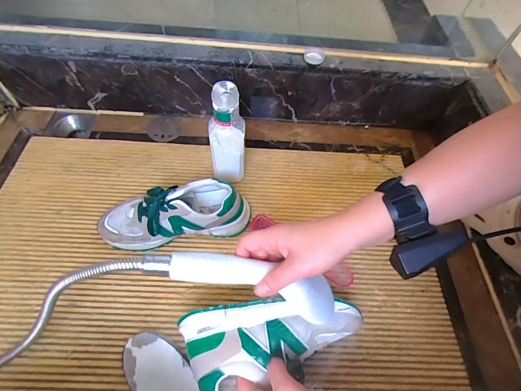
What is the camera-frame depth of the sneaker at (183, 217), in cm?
48.7
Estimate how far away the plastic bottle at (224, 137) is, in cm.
51.1
